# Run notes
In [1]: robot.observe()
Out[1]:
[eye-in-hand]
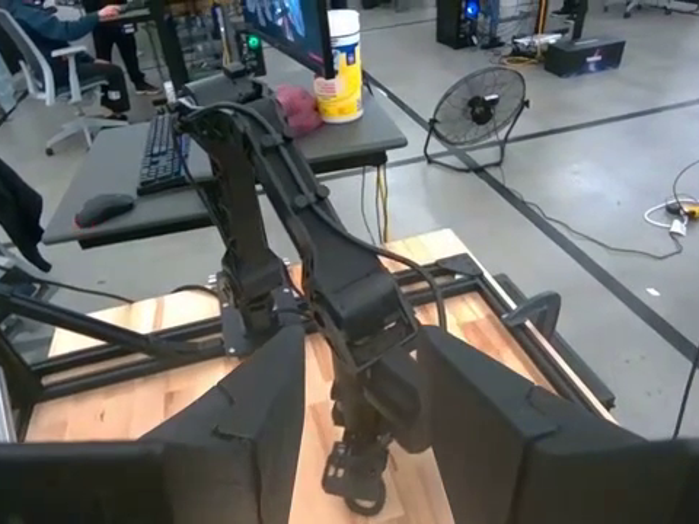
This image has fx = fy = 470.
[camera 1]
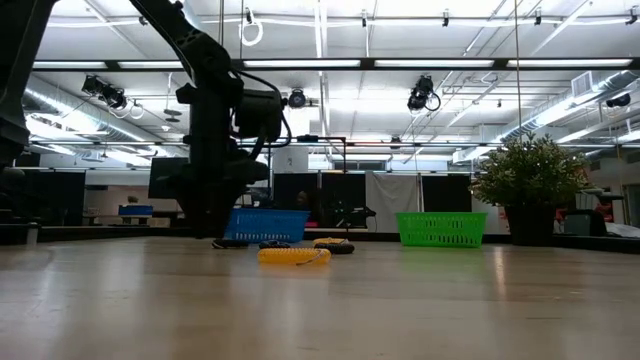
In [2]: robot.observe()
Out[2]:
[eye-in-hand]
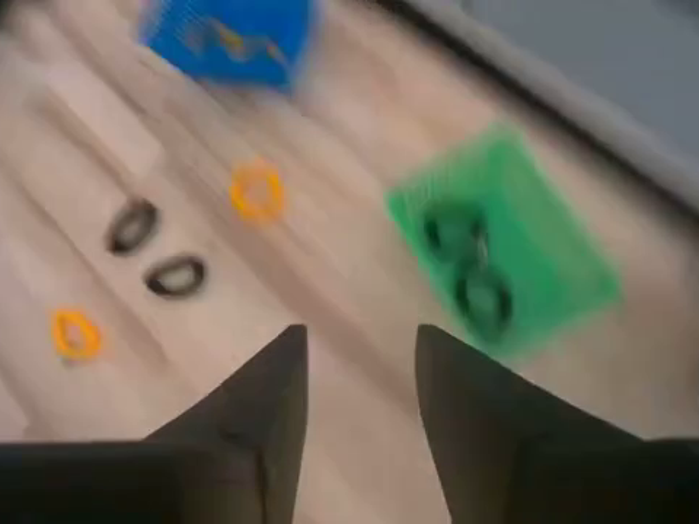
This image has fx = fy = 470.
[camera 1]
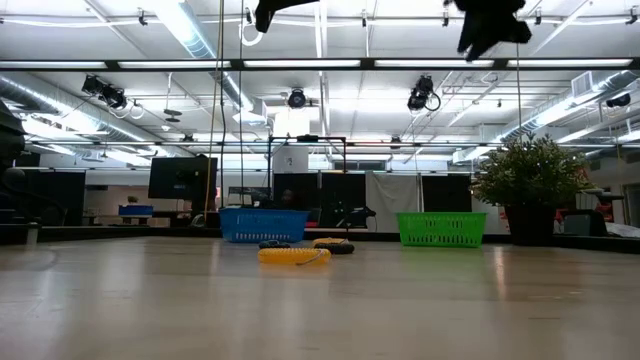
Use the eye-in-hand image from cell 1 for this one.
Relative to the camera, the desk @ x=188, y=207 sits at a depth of 0.98 metres.
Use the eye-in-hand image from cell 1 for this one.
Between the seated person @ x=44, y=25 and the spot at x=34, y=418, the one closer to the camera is the spot at x=34, y=418.
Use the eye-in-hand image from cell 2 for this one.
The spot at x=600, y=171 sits 0.42 metres from the camera.
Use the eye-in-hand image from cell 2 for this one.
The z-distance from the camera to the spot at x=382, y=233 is 0.43 metres.
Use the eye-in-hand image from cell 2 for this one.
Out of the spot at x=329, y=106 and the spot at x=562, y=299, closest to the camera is the spot at x=562, y=299.
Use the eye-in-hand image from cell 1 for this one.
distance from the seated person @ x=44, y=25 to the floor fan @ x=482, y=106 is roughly 2.85 metres
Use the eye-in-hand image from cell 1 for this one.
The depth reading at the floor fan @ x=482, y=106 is 2.81 metres.
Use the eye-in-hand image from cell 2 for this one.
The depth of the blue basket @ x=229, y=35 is 0.46 metres.
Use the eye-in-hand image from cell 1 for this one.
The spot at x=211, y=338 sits 0.75 metres from the camera.
